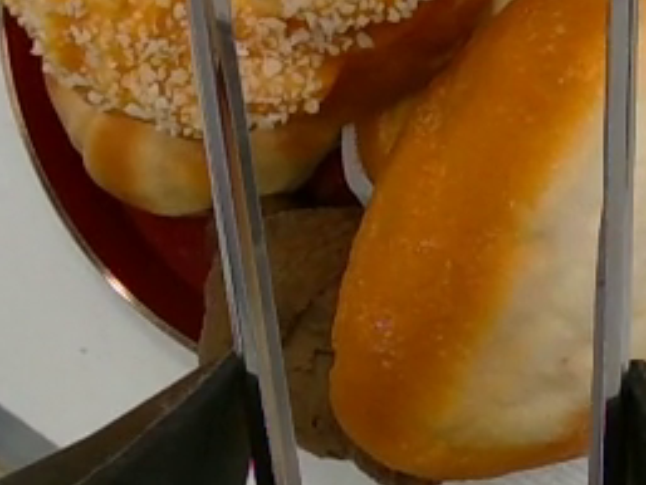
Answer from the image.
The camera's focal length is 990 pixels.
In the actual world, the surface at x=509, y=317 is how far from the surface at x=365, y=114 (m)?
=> 0.099 m
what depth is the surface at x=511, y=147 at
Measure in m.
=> 0.213 m
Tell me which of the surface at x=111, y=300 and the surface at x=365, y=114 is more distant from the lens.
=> the surface at x=111, y=300
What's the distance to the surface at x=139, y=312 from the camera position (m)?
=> 0.372 m
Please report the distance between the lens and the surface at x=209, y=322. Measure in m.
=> 0.289 m
